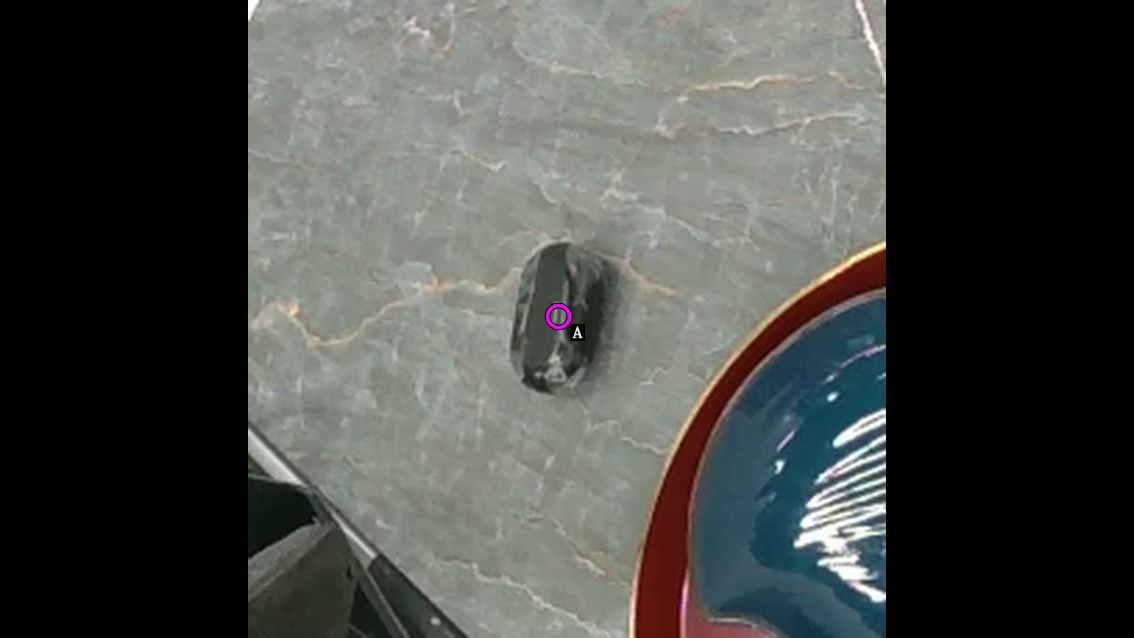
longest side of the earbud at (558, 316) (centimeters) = 6.6
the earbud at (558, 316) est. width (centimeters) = 4.0
